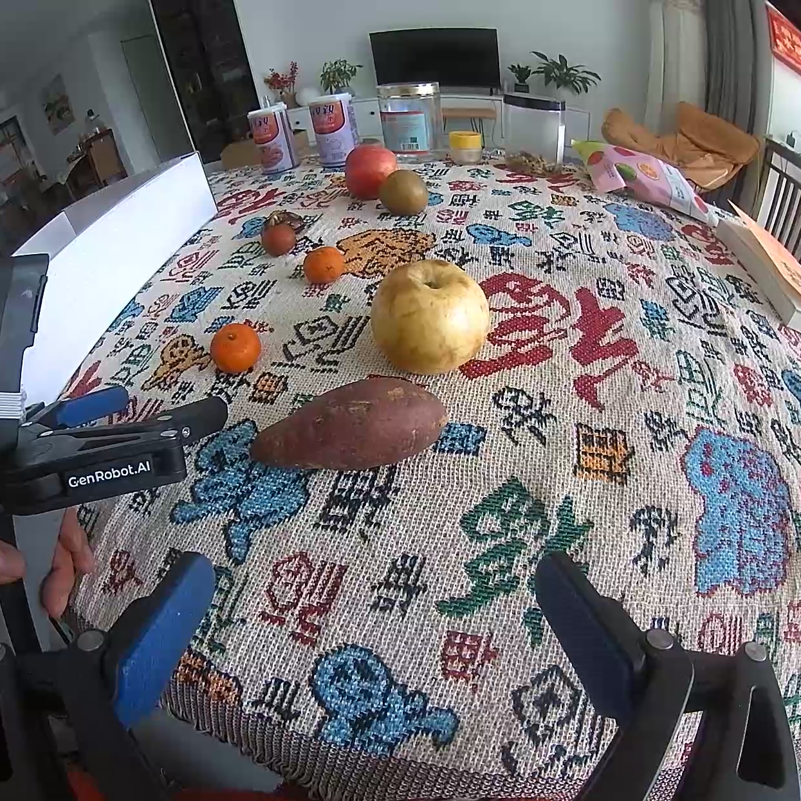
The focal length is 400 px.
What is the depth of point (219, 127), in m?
2.418
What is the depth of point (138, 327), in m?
0.309
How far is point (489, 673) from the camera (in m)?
0.130
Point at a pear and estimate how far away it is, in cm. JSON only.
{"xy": [429, 317], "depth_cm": 18.3}
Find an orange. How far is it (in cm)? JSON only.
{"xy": [236, 348], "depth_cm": 22.9}
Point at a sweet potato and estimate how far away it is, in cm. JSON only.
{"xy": [350, 425], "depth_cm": 16.4}
